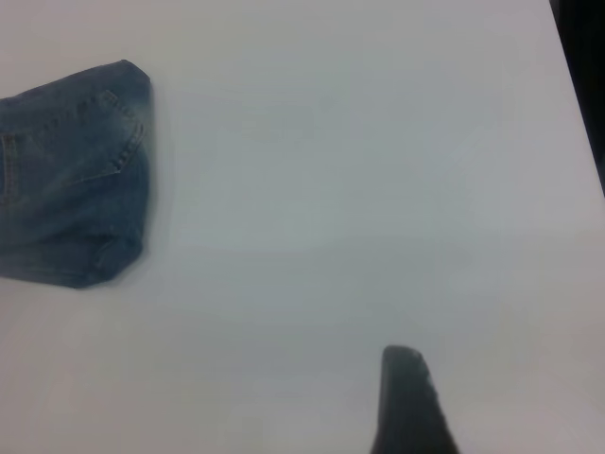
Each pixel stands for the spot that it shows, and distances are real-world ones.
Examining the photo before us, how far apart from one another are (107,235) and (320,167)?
0.646 ft

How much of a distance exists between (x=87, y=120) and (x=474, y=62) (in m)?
0.379

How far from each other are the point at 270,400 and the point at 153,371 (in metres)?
0.096

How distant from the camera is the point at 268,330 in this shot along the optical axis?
1.485 ft

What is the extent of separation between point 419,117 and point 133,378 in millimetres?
333

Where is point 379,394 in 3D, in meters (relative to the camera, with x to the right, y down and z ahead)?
(0.059, 0.117, 0.414)

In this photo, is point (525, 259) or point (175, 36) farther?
point (175, 36)

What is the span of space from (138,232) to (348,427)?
0.240 m

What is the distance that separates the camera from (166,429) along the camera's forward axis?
42.2 centimetres

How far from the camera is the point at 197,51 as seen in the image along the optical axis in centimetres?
62.0

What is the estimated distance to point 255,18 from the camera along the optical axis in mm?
635

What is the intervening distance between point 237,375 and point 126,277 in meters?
0.140

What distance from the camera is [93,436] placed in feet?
1.396

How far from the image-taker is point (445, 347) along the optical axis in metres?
0.415

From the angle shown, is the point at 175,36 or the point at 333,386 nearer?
the point at 333,386

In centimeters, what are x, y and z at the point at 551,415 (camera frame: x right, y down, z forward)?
(16.5, 11.9, 37.8)

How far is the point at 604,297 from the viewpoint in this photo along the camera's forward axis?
41.4cm

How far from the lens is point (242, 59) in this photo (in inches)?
23.84

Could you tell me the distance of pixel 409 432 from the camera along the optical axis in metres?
0.089

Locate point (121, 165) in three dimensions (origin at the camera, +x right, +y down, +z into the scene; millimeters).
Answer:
(-163, -62, 534)
